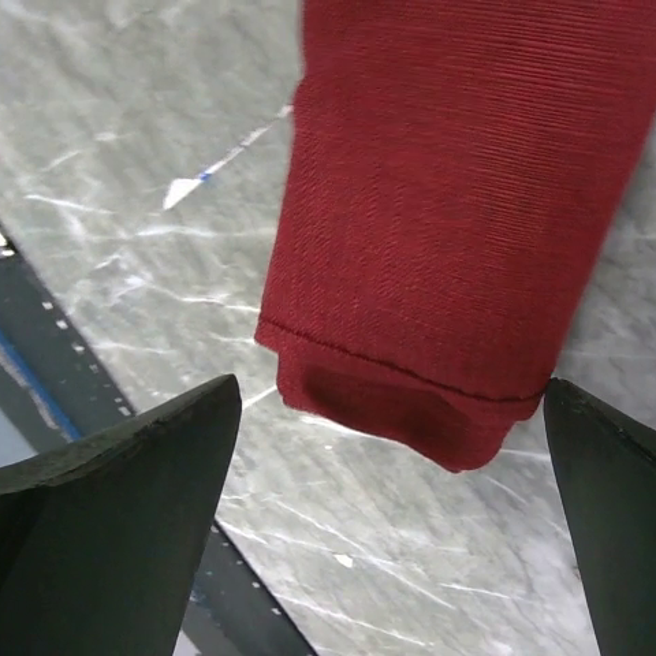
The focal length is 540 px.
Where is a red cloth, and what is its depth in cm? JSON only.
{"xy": [472, 130], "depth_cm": 12.0}
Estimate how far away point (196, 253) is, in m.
0.20
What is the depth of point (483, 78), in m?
0.11
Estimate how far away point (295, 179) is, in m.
0.14
